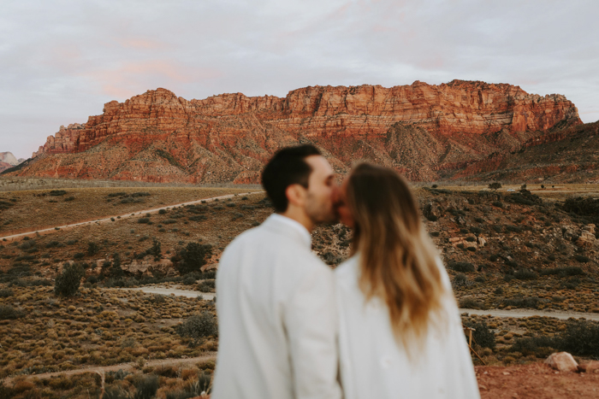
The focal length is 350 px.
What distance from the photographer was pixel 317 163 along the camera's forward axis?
1738mm

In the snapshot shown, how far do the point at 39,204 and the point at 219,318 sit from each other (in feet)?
157

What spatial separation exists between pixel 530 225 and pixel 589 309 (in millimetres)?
17718

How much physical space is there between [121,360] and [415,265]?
9.74 meters

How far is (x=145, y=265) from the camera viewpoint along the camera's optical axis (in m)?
26.4

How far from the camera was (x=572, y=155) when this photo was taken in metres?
70.0

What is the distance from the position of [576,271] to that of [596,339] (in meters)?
16.5

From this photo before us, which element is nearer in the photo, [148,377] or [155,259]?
[148,377]

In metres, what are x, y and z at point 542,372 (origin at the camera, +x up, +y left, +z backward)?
(-3.33, -4.67, -6.75)

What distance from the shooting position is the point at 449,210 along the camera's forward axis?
32.2 metres

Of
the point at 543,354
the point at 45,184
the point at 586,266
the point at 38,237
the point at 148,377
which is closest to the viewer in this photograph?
the point at 148,377

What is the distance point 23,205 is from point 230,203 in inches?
888

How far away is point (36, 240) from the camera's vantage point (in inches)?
1174

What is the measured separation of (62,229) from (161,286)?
1761cm

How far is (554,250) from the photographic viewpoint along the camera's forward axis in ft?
88.8

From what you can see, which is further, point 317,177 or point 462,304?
point 462,304

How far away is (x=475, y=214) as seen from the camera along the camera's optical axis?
31.8m

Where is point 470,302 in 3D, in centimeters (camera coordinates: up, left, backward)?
(-469, -779, -1606)

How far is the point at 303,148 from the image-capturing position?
1.78 metres

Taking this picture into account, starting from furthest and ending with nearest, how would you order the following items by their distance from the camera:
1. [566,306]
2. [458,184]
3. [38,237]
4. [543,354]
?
[458,184] → [38,237] → [566,306] → [543,354]

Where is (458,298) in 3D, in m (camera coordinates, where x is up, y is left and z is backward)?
(-4.88, -7.80, -17.30)

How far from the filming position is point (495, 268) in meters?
25.5

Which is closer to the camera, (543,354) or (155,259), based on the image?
(543,354)
